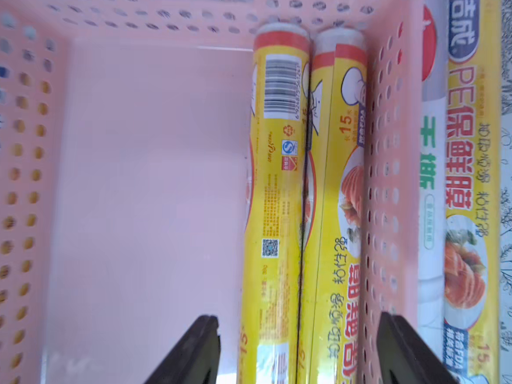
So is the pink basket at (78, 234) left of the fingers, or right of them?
Left
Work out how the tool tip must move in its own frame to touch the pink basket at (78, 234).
16.3 centimetres left, 5.0 centimetres down, 11.1 centimetres forward
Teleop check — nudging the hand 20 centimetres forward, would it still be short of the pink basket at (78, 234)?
Nope
